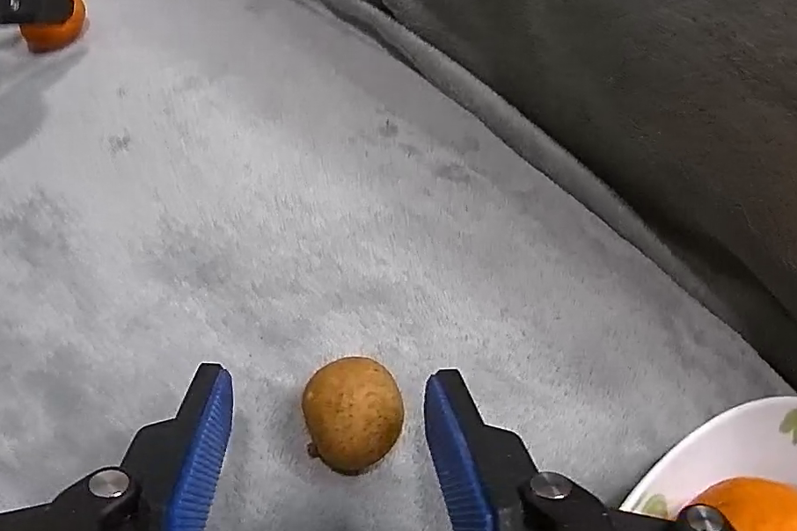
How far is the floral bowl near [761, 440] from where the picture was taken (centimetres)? 11.6 cm
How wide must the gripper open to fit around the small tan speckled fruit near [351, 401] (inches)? 1.0 in
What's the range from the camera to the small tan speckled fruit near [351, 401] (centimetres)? 13.1 cm
